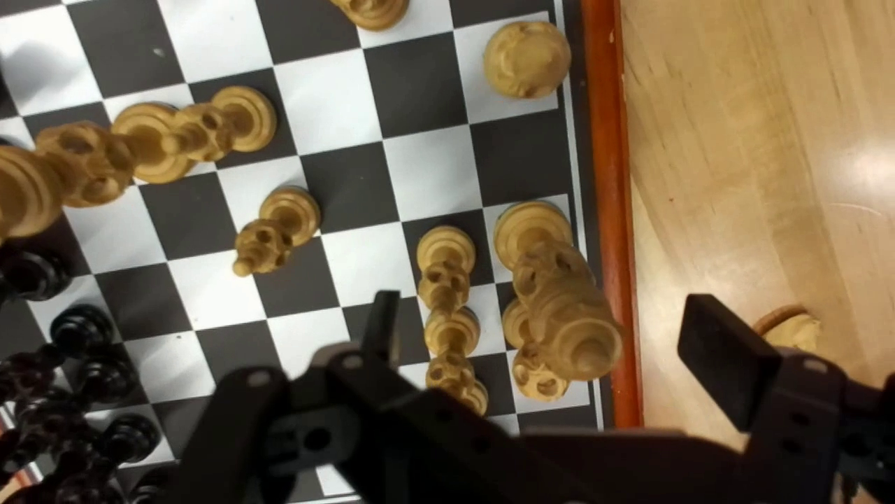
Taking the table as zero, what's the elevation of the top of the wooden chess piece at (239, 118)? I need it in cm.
9 centimeters
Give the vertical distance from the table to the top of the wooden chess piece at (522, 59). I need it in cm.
9 centimeters
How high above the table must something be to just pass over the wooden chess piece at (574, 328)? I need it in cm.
12 centimeters
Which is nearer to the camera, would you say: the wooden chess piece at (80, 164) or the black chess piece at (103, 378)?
the wooden chess piece
